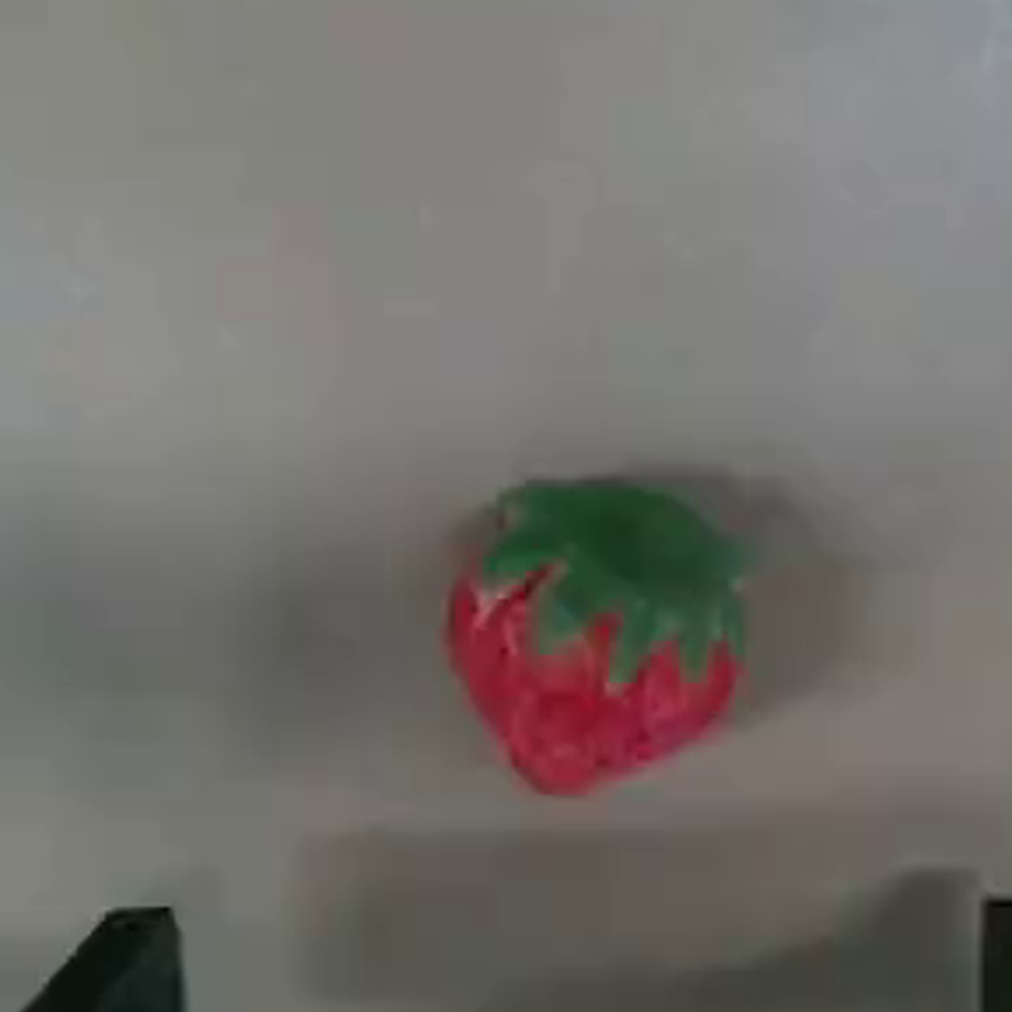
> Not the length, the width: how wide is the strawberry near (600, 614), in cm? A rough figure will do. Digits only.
3
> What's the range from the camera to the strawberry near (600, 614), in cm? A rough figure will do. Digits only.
13
